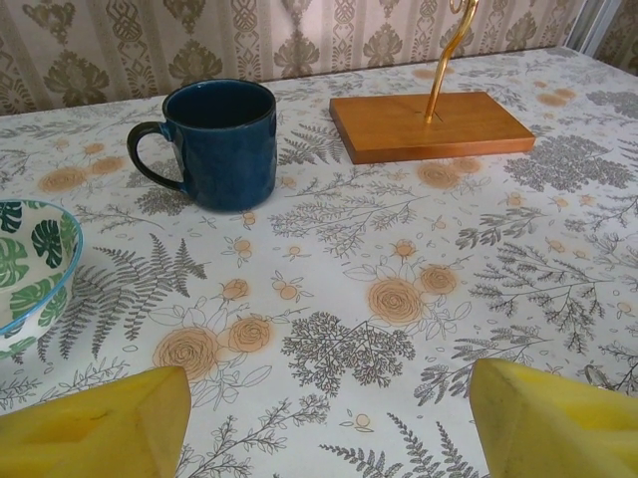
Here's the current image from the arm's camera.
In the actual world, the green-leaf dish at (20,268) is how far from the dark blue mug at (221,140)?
My estimate is 6.6 in.
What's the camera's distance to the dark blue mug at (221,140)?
I'd estimate 11.1 in.
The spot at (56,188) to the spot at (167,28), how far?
Close to 9.6 in.
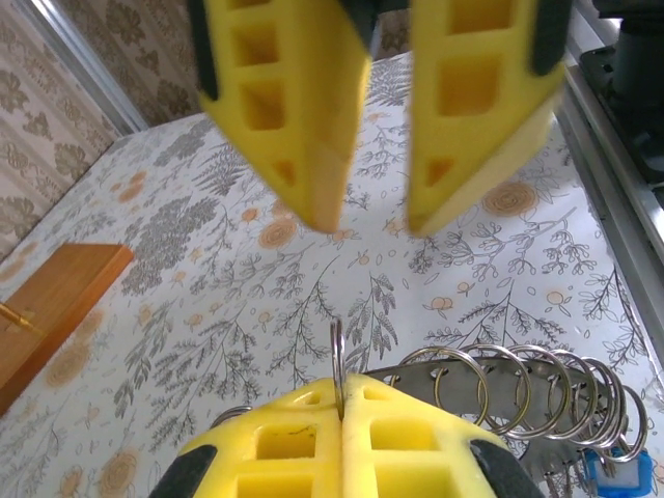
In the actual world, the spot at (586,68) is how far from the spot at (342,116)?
My estimate is 15.1 in.
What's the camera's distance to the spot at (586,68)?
I'd estimate 14.7 in.
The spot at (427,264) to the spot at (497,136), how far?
Close to 9.0 in.
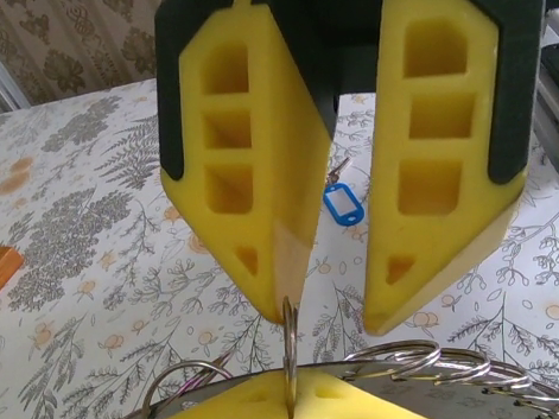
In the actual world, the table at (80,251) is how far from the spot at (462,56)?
My estimate is 15.0 in.
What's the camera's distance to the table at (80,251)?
I'd estimate 15.7 in.
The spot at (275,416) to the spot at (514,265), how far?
Close to 9.6 in.
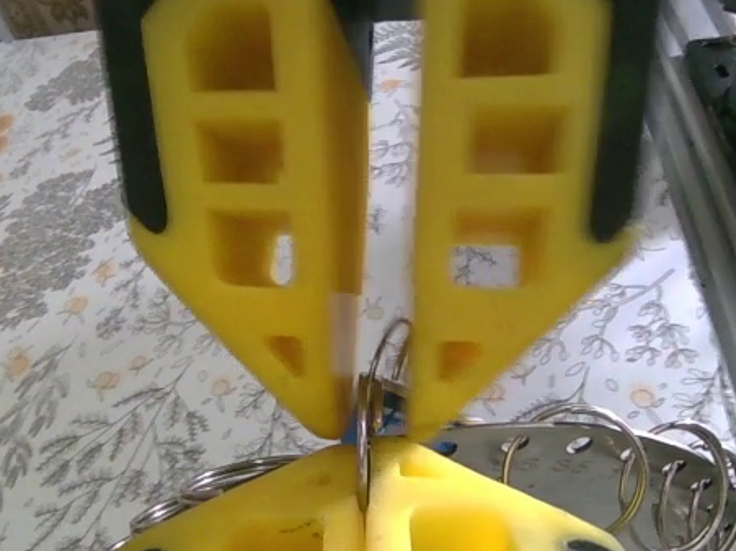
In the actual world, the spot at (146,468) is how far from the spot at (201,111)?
My estimate is 10.7 in.
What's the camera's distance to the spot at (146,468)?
I'd estimate 12.0 in.
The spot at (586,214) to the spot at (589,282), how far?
Close to 0.3 in.
